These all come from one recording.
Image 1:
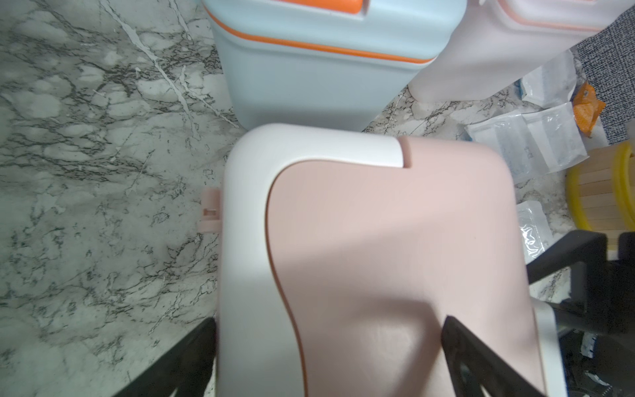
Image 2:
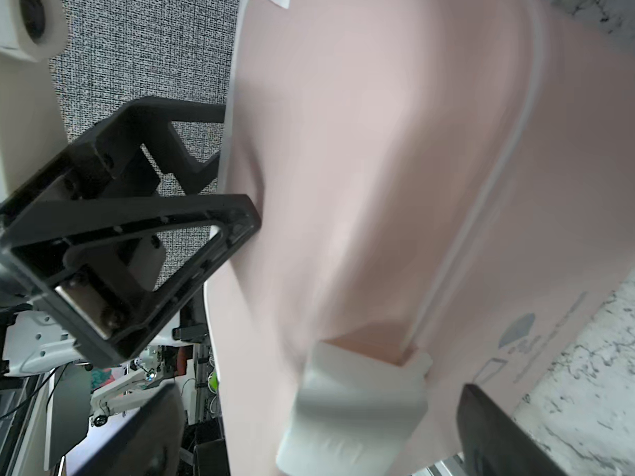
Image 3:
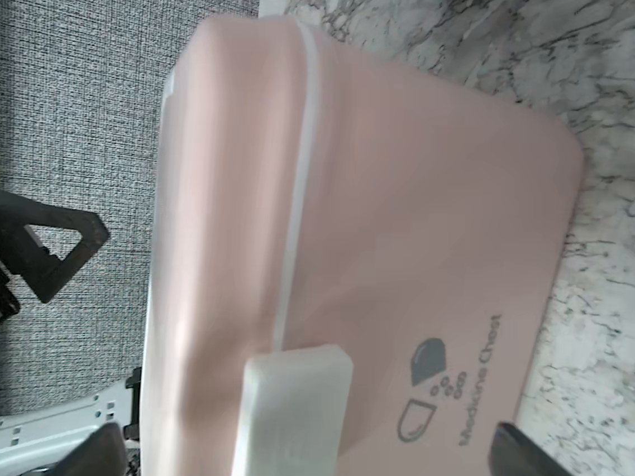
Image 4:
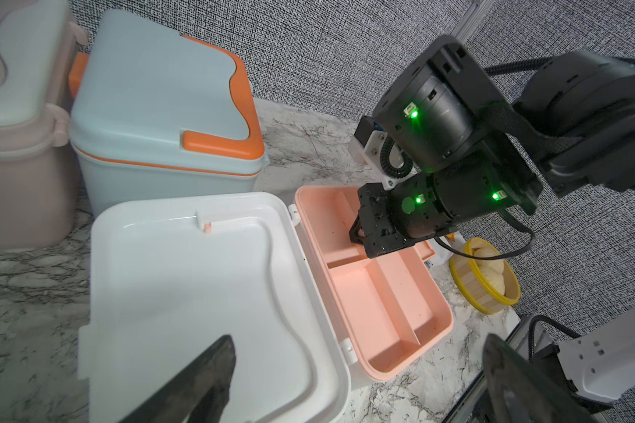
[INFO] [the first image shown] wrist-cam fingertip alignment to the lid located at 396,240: right by 1.2 inches and up by 1.3 inches
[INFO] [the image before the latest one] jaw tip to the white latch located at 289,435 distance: 0.5 inches
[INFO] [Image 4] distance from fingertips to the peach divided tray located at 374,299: 8.7 inches
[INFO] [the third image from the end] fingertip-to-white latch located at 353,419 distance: 0.3 inches
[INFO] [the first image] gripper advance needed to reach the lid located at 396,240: 0.5 inches
